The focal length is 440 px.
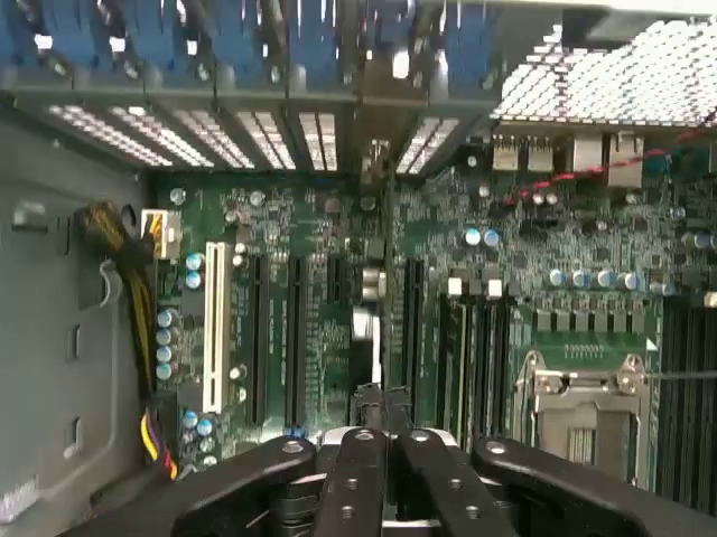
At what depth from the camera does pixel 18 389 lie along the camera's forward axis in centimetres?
14.5

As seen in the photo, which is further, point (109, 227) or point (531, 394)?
point (531, 394)

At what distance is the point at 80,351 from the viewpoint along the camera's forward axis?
180 mm

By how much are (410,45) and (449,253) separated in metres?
0.13

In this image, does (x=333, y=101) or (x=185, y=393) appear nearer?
(x=333, y=101)

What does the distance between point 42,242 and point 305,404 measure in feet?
0.46

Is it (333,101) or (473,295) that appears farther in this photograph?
(473,295)

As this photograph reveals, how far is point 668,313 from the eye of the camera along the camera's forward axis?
0.24 meters

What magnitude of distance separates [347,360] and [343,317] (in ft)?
0.08

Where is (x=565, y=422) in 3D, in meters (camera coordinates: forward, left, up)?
(0.237, -0.112, -0.080)

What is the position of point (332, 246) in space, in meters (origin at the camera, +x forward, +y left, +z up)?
(0.234, 0.013, 0.015)

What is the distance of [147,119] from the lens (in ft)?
0.49

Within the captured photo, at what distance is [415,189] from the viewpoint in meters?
0.24

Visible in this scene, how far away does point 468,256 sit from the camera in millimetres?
236

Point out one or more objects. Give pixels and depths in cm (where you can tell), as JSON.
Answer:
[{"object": "slot covers", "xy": [258, 134], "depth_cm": 16.4}, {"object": "gpu", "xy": [376, 326]}]

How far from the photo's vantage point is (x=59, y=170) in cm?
16.3

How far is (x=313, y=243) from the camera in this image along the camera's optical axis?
0.768ft

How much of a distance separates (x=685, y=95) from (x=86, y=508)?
0.28 meters
